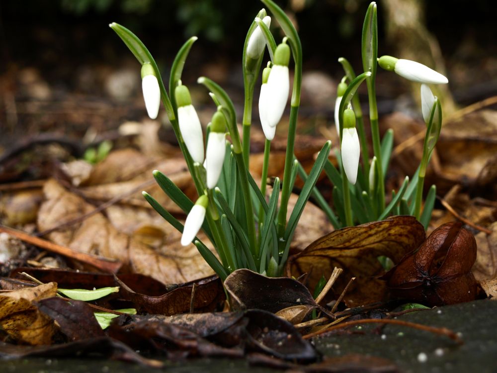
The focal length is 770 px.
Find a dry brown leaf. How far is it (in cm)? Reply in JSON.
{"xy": [117, 241], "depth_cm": 47.3}
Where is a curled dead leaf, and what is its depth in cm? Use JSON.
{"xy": [358, 256], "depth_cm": 39.0}
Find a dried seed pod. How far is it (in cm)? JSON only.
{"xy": [438, 269], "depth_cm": 36.5}
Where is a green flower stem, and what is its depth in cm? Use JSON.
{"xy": [287, 171], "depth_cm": 35.6}
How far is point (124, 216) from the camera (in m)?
0.521
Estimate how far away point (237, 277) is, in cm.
34.4
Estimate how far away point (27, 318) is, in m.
0.347
